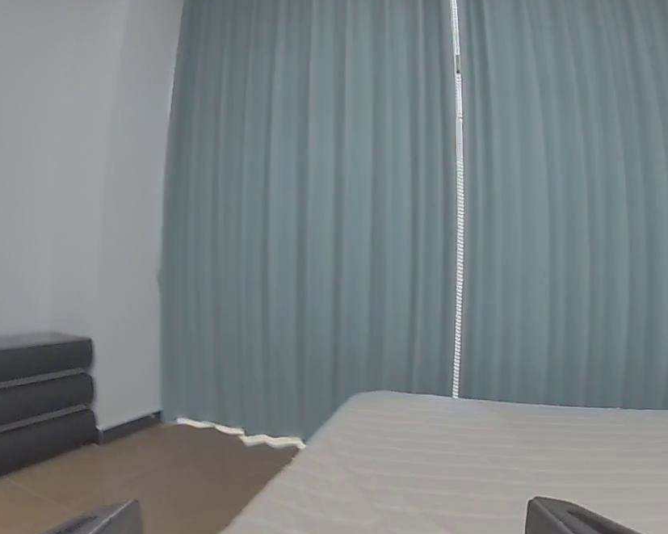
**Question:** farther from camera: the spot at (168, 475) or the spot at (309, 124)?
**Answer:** The spot at (309, 124).

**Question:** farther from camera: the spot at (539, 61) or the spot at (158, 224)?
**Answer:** The spot at (158, 224).

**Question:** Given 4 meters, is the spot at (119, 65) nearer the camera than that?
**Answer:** Yes.

